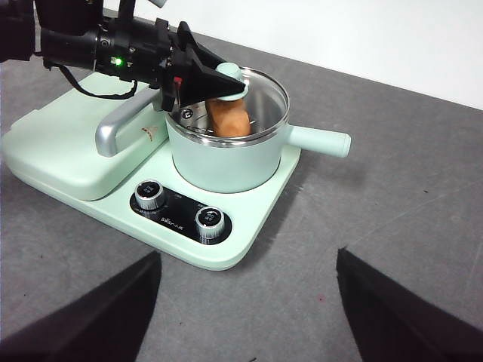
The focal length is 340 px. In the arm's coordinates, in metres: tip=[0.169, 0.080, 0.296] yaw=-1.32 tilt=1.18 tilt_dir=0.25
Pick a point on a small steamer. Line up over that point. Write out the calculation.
Small steamer: pixel (227, 161)
Spot straight below the gripper: below the picture
Offset right in the picture ≈ -0.023 m
Offset up in the picture ≈ 0.231 m
Picture right, in the arm's axes = (cos(yaw), sin(yaw)) = (cos(-1.32), sin(-1.32)) = (0.248, -0.969)
Picture up, in the arm's axes = (-sin(yaw), cos(yaw)) = (0.969, 0.248)
Move = offset right × picture right + offset up × picture up = -0.023 × (0.248, -0.969) + 0.231 × (0.969, 0.248) = (0.218, 0.080) m
Goal = tip + move = (0.169, 0.080) + (0.218, 0.080) = (0.387, 0.160) m
Distance to move = √(0.218² + 0.080²) = 0.232 m
Lined up already (within 0.02 m)? 0.232 ≥ 0.02, so no
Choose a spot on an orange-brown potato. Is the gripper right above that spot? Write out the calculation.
Orange-brown potato: pixel (228, 118)
Spot straight below the gripper: below the picture
Offset right in the picture ≈ -0.024 m
Offset up in the picture ≈ 0.288 m
Picture right, in the arm's axes = (cos(yaw), sin(yaw)) = (cos(-1.32), sin(-1.32)) = (0.248, -0.969)
Picture up, in the arm's axes = (-sin(yaw), cos(yaw)) = (0.969, 0.248)
Move = offset right × picture right + offset up × picture up = -0.024 × (0.248, -0.969) + 0.288 × (0.969, 0.248) = (0.273, 0.095) m
Goal = tip + move = (0.169, 0.080) + (0.273, 0.095) = (0.442, 0.175) m
Distance to move = √(0.273² + 0.095²) = 0.289 m
Lined up (within 0.02 m)? 0.289 ≥ 0.02, so no
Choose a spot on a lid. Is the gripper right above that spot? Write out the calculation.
Lid: pixel (260, 90)
Spot straight below the gripper: below the picture
Offset right in the picture ≈ 0.017 m
Offset up in the picture ≈ 0.343 m
Picture right, in the arm's axes = (cos(yaw), sin(yaw)) = (cos(-1.32), sin(-1.32)) = (0.248, -0.969)
Picture up, in the arm's axes = (-sin(yaw), cos(yaw)) = (0.969, 0.248)
Move = offset right × picture right + offset up × picture up = 0.017 × (0.248, -0.969) + 0.343 × (0.969, 0.248) = (0.337, 0.069) m
Goal = tip + move = (0.169, 0.080) + (0.337, 0.069) = (0.506, 0.149) m
Distance to move = √(0.337² + 0.069²) = 0.344 m
Lined up (within 0.02 m)? 0.344 ≥ 0.02, so no
